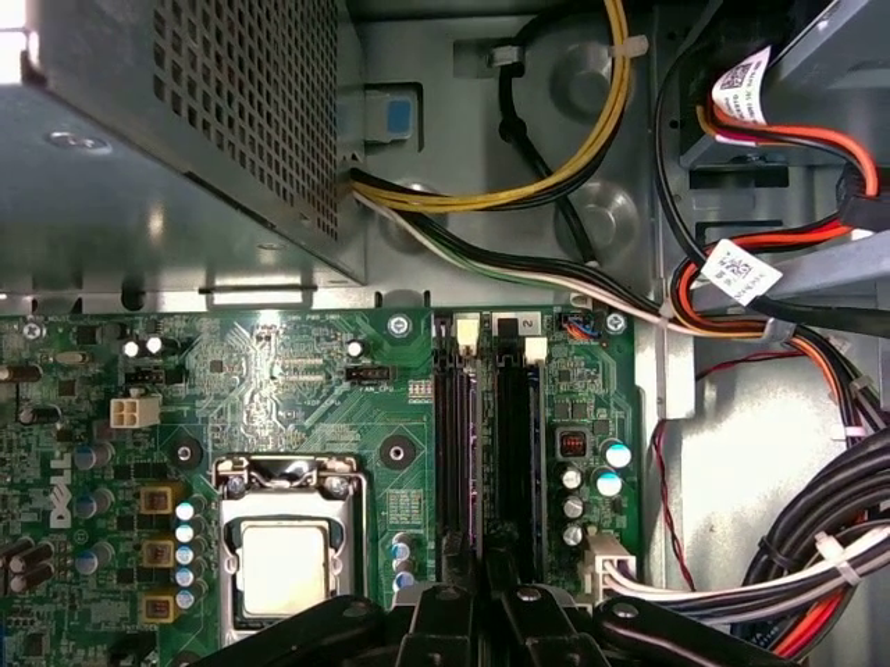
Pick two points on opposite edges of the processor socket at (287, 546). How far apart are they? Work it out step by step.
Physical span ≈ 4.9 cm
Endpoints: (221, 550), (365, 542)
Span in the image = sqrt((365 - 221)^2 + (550 - 542)^2) = 144 px
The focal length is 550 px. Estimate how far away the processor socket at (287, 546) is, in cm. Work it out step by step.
Distance from the camera = focal length * physical span / span in the image = 550 * 4.9 / 144 = 18.7 cm
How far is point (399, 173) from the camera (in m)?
0.202
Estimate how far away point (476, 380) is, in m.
0.171
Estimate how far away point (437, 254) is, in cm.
19.7
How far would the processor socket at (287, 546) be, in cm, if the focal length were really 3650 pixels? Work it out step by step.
Distance from the camera = focal length * physical span / span in the image = 3650 * 4.9 / 144 = 124.2 cm
